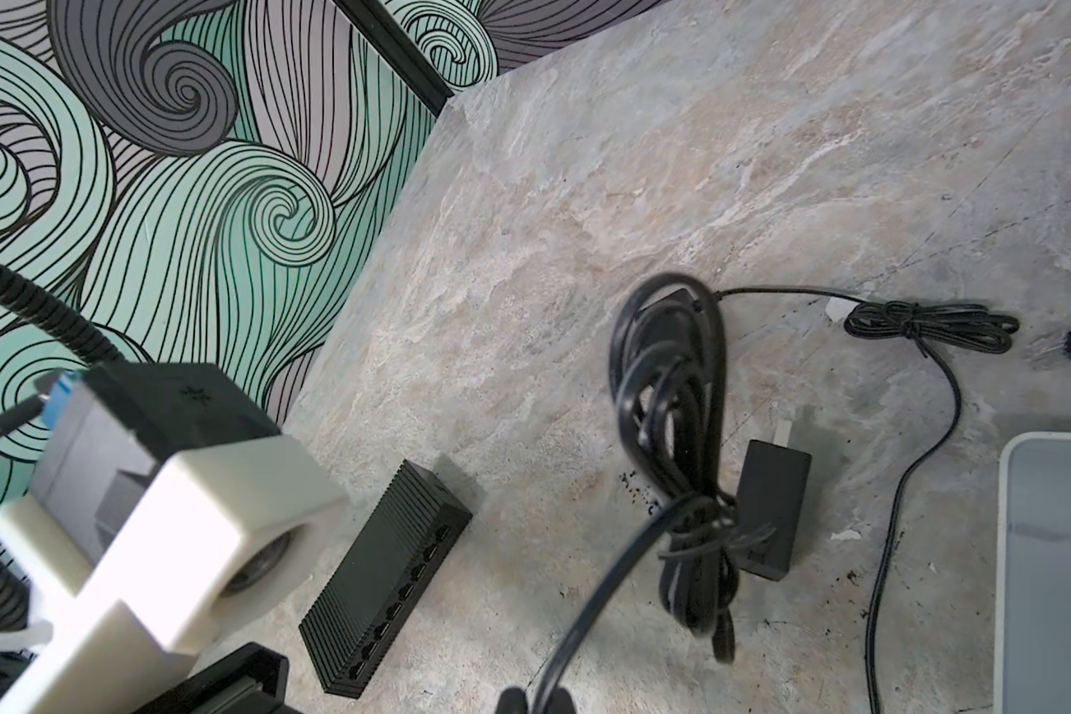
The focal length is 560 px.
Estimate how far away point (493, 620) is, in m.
0.338
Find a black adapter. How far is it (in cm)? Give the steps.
Position in the image: (776, 467)
Edges: (754, 574), (780, 445)
Span in the image = sqrt((780 - 754)**2 + (574 - 445)**2) = 132 px
Real span ~ 5.7 cm
Distance = focal length * real span / span in the image = 560 * 5.7 / 132 = 24.2 cm
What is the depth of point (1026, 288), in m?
0.240
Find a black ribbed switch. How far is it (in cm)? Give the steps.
Position in the image: (403, 543)
Edges: (319, 676), (440, 482)
Span in the image = sqrt((440 - 319)**2 + (676 - 482)**2) = 229 px
Real span ~ 14.7 cm
Distance = focal length * real span / span in the image = 560 * 14.7 / 229 = 35.9 cm
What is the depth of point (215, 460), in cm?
9.9
